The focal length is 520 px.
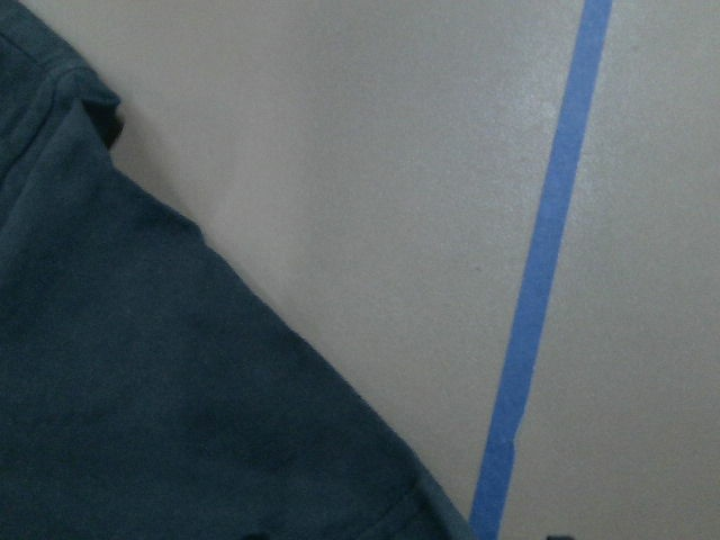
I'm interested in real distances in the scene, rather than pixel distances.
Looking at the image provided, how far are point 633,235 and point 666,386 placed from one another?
5.1 centimetres

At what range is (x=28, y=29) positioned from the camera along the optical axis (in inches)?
8.41

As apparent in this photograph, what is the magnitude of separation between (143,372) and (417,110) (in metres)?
0.139

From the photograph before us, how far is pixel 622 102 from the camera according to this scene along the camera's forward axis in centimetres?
19.0

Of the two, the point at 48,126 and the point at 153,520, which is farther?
the point at 48,126

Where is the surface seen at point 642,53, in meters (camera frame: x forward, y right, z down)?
(0.193, 0.105, -0.080)

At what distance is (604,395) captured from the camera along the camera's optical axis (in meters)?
0.171

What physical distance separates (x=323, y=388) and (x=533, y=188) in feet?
0.336

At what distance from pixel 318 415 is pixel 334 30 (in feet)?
0.484

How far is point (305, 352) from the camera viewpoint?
0.180 m

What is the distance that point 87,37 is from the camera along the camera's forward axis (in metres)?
0.216

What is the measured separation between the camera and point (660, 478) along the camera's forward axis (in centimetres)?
16.4

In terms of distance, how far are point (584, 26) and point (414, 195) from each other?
0.092m

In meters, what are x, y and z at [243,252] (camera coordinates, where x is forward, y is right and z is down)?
(0.192, -0.044, -0.006)

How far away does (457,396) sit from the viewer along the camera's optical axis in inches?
6.89

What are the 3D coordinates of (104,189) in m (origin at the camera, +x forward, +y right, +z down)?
(0.197, -0.097, -0.030)

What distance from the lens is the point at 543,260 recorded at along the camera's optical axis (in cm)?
18.1

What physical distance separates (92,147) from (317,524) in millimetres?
159

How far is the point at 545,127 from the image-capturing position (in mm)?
191

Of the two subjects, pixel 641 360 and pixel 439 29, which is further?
pixel 439 29
